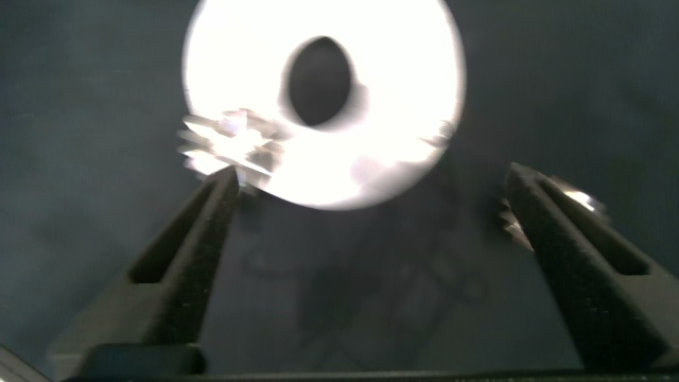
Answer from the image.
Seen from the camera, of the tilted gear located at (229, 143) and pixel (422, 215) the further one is pixel (422, 215).
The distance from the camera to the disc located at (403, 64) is 179 millimetres.
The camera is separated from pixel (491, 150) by 196 millimetres.
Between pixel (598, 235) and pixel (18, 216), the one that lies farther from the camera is pixel (18, 216).
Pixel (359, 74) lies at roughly 187 millimetres from the camera.
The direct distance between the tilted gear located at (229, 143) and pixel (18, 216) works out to 158 millimetres.
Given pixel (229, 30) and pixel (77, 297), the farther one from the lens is pixel (77, 297).
